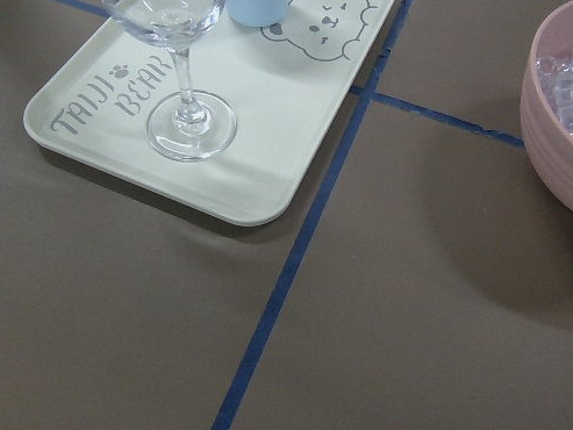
What's nearer the camera in this picture, the spot at (281,195) or the spot at (529,49)? Answer: The spot at (281,195)
How far does the camera sit from the spot at (370,353) in cm? A rough figure will do. Spell it out. Answer: Thirty-five centimetres
What's the length of the vector from the spot at (281,195) to the spot at (119,153) in cm? A rough figure will do. Spell it out. Answer: Thirteen centimetres
Determine the additional camera distance of the spot at (317,165) over the spot at (339,308). Measure in cm. A rough figure will do. Spell it out. Answer: Six centimetres
how far apart the spot at (310,148) and the spot at (339,308)
Measure in cm. A rough figure will do. Spell it out. Answer: Thirteen centimetres
